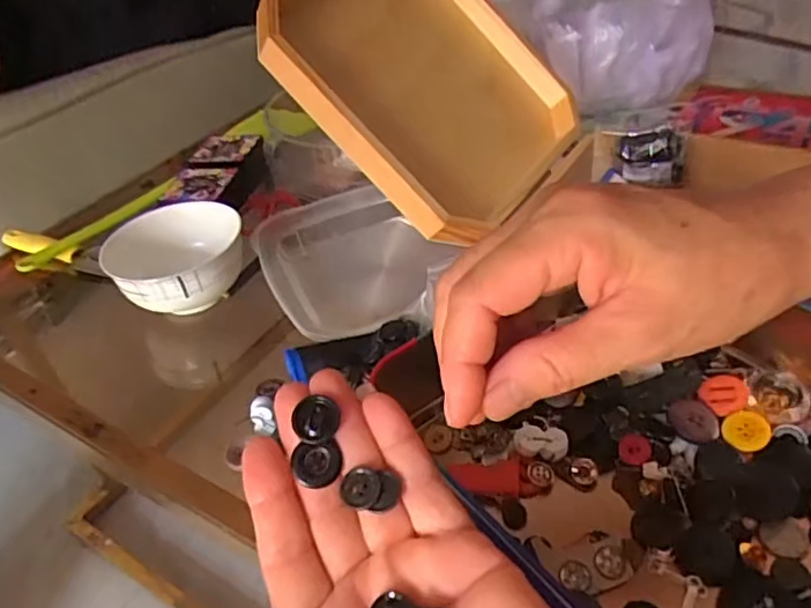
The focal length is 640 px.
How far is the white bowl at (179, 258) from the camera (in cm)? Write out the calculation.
Edge pixels: (98, 258), (243, 258)
Real size ≈ 13.3 cm
Size in the image = 243 − 98 = 145 px
Distance from the camera = focal length × real size / size in the image = 640 × 13.3 / 145 = 58.7 cm
